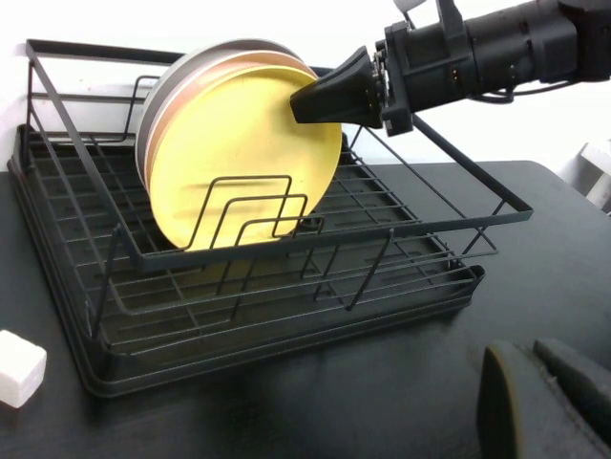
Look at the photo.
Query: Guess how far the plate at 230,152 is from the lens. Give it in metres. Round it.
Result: 0.52m.
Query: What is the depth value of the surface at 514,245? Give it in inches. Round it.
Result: Estimated at 32in.
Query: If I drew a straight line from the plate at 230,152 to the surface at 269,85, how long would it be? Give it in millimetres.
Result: Straight line: 70mm.
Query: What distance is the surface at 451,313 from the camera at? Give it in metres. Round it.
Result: About 0.63m from the camera.
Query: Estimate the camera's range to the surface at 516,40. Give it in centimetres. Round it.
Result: 40cm from the camera.
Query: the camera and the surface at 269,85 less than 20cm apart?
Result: no
